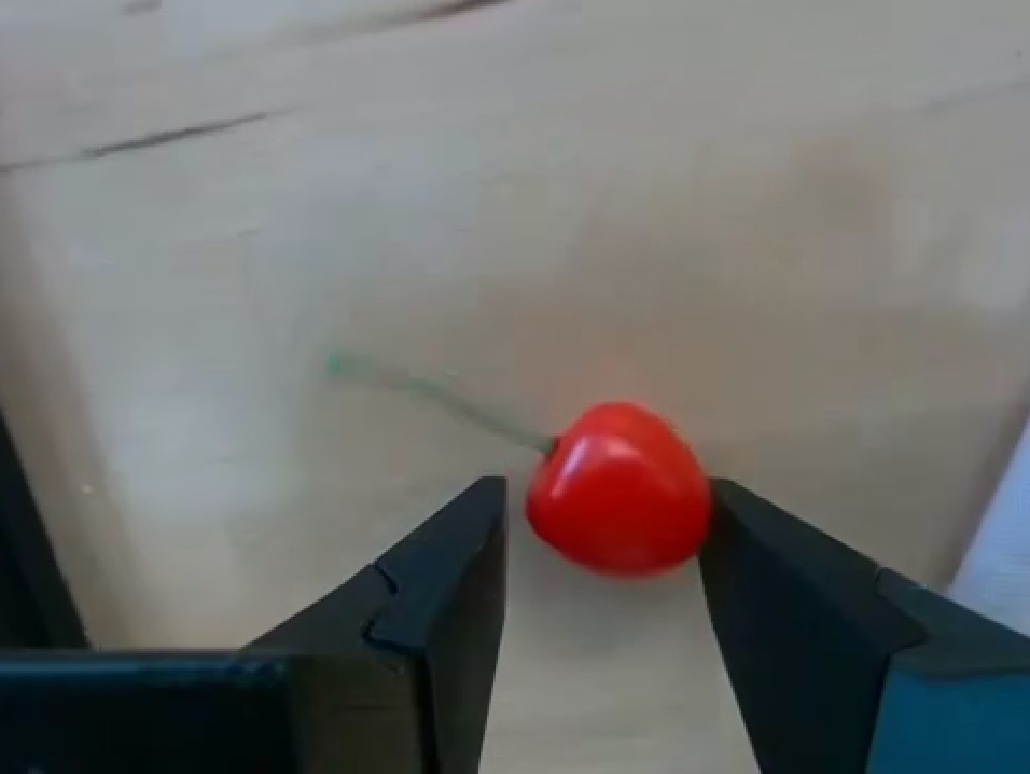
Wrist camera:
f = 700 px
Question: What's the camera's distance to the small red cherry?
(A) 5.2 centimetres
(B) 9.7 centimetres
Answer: B

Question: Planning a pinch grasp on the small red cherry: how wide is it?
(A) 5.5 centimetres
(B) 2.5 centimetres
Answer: B

